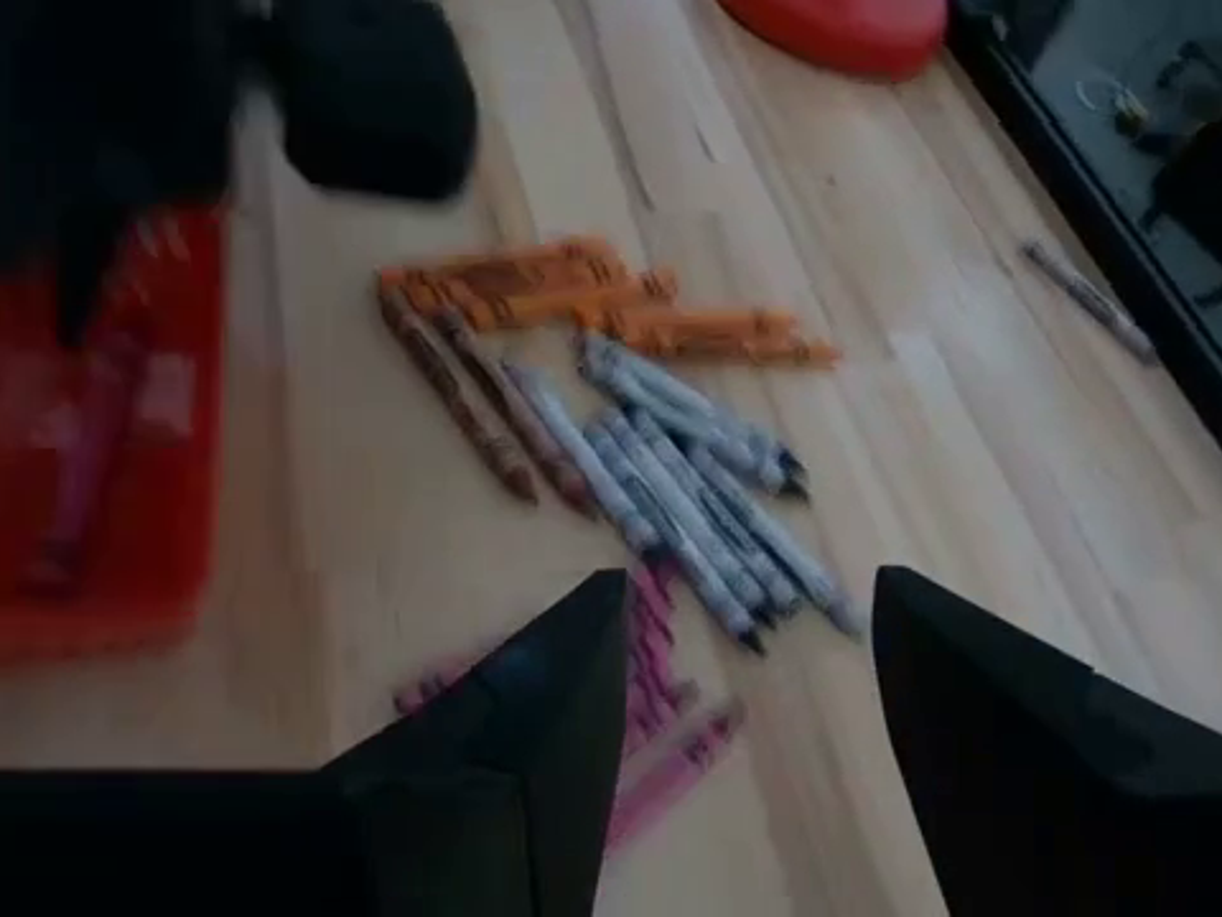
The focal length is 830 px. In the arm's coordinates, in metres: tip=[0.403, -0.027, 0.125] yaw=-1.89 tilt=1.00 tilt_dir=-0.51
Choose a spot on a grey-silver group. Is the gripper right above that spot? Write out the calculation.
Grey-silver group: pixel (663, 454)
Going straight down, the gripper lands at: (572, 818)
Error right in the image ≈ 0.020 m
Error up in the image ≈ 0.113 m
Image right, in the arm's axes = (cos(yaw), sin(yaw)) = (cos(-1.89), sin(-1.89)) = (-0.314, -0.949)
Image up, in the arm's axes = (-sin(yaw), cos(yaw)) = (0.949, -0.314)
Move = error right × image right + error up × image up = 0.020 × (-0.314, -0.949) + 0.113 × (0.949, -0.314) = (0.101, -0.054) m
Target = tip + move = (0.403, -0.027) + (0.101, -0.054) = (0.504, -0.081) m
Length of the move = √(0.101² + (-0.054)²) = 0.115 m
Lined up (within 0.02 m)? 0.115 ≥ 0.02, so no
